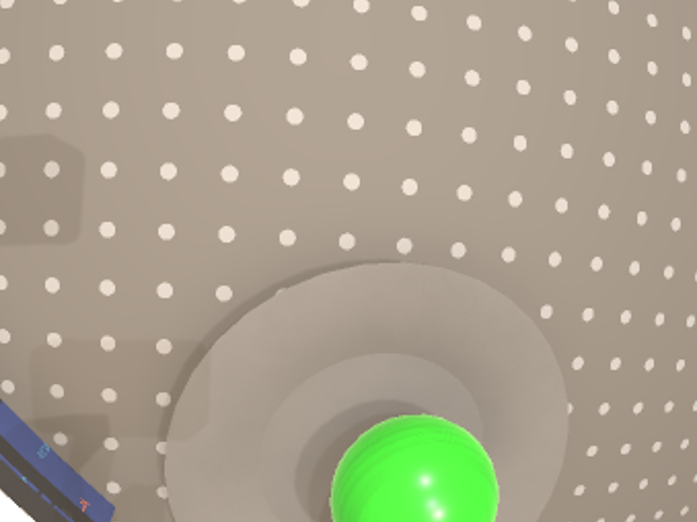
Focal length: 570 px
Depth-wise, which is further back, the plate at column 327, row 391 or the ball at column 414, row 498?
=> For the plate at column 327, row 391 versus the ball at column 414, row 498, the deeper object is the plate.
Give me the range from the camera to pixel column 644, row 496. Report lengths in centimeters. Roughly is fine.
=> The z-distance from the camera to pixel column 644, row 496 is 28 cm.
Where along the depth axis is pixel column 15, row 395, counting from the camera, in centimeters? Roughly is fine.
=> From the viewpoint of this photo, pixel column 15, row 395 is 21 cm away.
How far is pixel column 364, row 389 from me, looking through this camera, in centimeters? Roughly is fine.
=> Measured from the camera, pixel column 364, row 389 is 24 cm away.
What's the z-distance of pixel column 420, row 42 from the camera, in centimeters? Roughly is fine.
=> The range from the camera to pixel column 420, row 42 is 22 cm.
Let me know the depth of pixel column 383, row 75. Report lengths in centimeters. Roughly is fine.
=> The distance from the camera to pixel column 383, row 75 is 22 cm.
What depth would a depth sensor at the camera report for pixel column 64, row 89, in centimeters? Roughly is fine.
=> From where the picture was taken, pixel column 64, row 89 is about 20 cm away.
